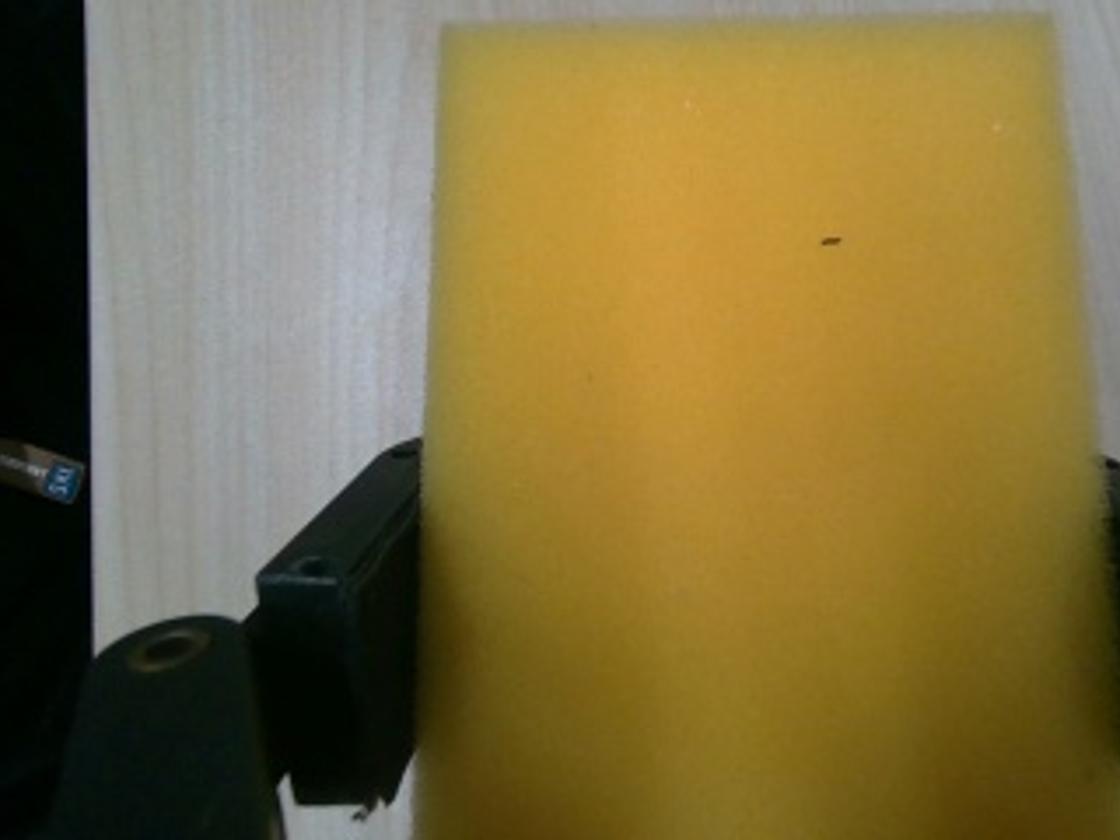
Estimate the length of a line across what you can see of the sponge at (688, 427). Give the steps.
Real span ~ 6.7 cm
Endpoints: (428, 427), (1093, 427)
Apparent span = 1093 - 428 = 665 px
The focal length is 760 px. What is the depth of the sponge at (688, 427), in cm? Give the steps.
Depth = focal length * real span / apparent span = 760 * 6.7 / 665 = 7.7 cm
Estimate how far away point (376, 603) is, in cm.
6.8
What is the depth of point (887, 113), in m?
0.079
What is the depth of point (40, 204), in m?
0.255
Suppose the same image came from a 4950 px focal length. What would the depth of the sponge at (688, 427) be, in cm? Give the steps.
Depth = focal length * real span / apparent span = 4950 * 6.7 / 665 = 49.9 cm
